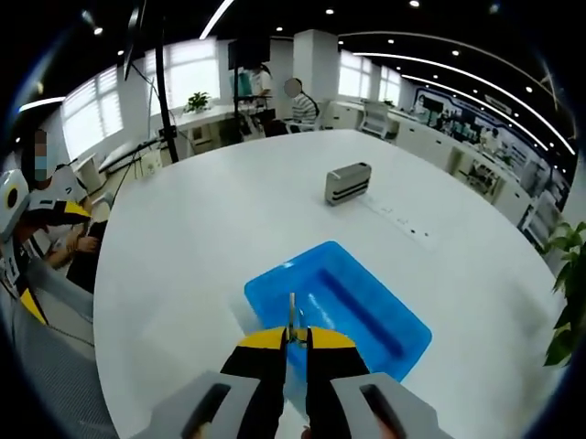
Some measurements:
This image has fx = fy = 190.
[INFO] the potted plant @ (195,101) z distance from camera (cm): 198.7
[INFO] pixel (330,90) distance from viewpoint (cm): 387.1
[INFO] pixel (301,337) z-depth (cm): 9.9
